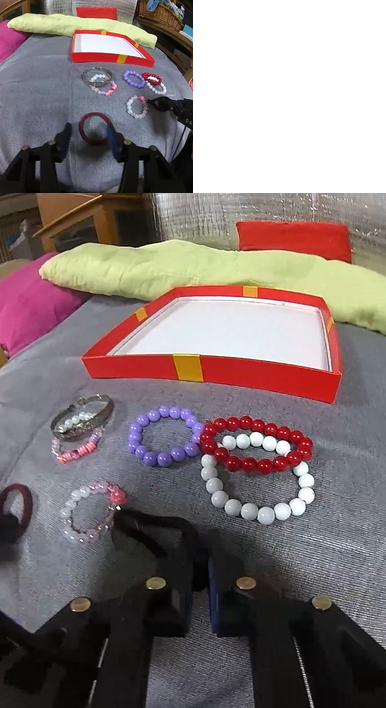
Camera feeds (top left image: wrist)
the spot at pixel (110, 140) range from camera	0.095 m.
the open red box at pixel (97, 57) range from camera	0.219 m.
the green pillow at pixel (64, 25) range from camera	0.305 m.
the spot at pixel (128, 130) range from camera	0.132 m.
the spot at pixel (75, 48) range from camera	0.269 m.
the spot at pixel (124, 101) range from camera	0.162 m.
